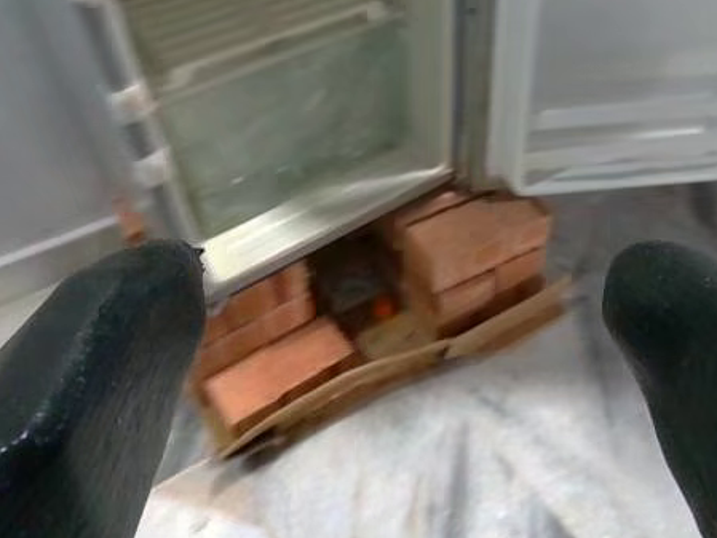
Camera distance of the point at [577, 444], in inches?
34.6in
Tell me how far it is between the point at [577, 444] and the point at [439, 16]. (in inches)
22.8in
For this photo, is the point at [238, 39] or the point at [451, 211] closer to the camera?
the point at [238, 39]
How far apart, point to point, are the point at [554, 369] and the point at [238, 39], in inches?
24.9in
Distance of the point at [439, 16] from the lens, in inches?
29.3in
What distance separates the point at [554, 369] from the camera, in inches?
37.8in
